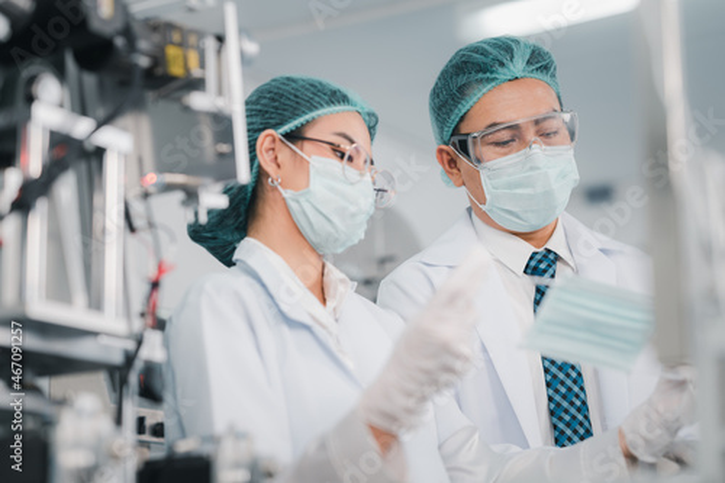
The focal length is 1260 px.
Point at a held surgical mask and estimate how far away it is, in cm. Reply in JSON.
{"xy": [592, 324], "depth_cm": 129.9}
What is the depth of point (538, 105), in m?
1.759
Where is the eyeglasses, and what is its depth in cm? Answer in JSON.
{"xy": [518, 137], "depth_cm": 172.0}
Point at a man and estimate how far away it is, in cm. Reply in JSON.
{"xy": [524, 244], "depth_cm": 177.5}
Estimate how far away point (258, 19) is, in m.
1.946
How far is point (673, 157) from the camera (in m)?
1.166
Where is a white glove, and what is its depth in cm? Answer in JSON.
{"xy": [428, 351], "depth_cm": 124.2}
